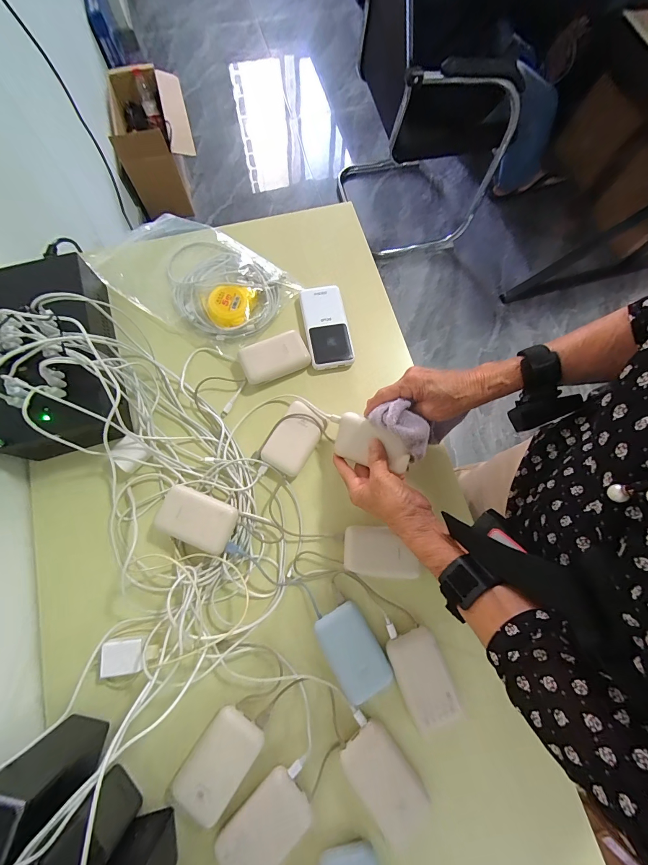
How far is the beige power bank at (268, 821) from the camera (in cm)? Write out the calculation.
Endpoints: (292, 779), (219, 864)
Actual span ≈ 12.5 cm
Span in pixels = √((292 - 219)² + (864 - 779)²) = 112 px
Focal length ≈ 330 px
Distance = focal length · actual span / span in pixels = 330 · 12.5 / 112 = 36.8 cm
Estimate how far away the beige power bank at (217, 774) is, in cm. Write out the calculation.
Endpoints: (246, 717), (186, 814)
Actual span ≈ 13.0 cm
Span in pixels = √((246 - 186)² + (814 - 717)²) = 114 px
Distance = focal length · actual span / span in pixels = 330 · 13.0 / 114 = 37.6 cm
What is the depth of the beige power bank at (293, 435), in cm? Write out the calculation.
Endpoints: (314, 410), (273, 469)
Actual span ≈ 10.4 cm
Span in pixels = √((314 - 273)² + (469 - 410)²) = 72 px
Distance = focal length · actual span / span in pixels = 330 · 10.4 / 72 = 47.7 cm
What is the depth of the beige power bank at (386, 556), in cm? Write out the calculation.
Endpoints: (343, 562), (419, 562)
Actual span ≈ 10.3 cm
Span in pixels = 419 - 343 = 76 px
Distance = focal length · actual span / span in pixels = 330 · 10.3 / 76 = 44.7 cm
